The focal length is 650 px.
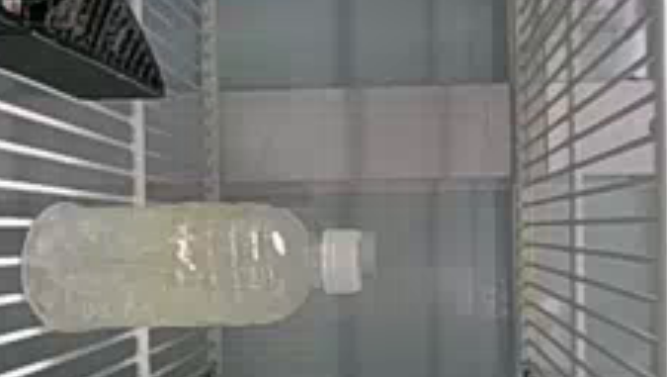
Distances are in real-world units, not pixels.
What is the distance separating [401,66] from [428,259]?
0.180 m

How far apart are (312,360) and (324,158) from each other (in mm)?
188

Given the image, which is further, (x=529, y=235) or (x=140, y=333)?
(x=529, y=235)

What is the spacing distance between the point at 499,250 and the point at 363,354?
0.160 m

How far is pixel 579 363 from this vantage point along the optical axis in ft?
1.240

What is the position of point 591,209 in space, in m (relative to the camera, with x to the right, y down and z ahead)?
(0.237, 0.019, 0.575)

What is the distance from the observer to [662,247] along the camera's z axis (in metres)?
0.232

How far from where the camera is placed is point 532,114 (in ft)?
1.783

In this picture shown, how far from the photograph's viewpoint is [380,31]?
0.607 metres

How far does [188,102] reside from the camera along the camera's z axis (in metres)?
0.595

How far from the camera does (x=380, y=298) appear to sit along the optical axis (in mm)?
595

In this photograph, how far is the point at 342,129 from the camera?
23.05 inches

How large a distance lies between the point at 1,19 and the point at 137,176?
30.7cm

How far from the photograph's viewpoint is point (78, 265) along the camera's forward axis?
0.297 meters

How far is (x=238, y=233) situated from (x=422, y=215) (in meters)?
0.317

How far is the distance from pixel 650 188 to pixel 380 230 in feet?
0.828

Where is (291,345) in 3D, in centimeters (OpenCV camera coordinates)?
(-3.8, 14.8, 60.0)

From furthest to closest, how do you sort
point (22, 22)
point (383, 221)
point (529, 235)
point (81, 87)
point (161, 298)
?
point (383, 221) → point (529, 235) → point (161, 298) → point (81, 87) → point (22, 22)

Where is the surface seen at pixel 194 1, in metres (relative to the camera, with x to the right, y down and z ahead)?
(-0.122, -0.165, 0.599)

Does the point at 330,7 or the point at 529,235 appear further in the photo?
the point at 330,7

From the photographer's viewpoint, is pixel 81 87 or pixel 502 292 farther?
pixel 502 292

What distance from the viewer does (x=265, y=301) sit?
11.78 inches

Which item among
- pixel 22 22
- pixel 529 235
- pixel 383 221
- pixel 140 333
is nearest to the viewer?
pixel 22 22
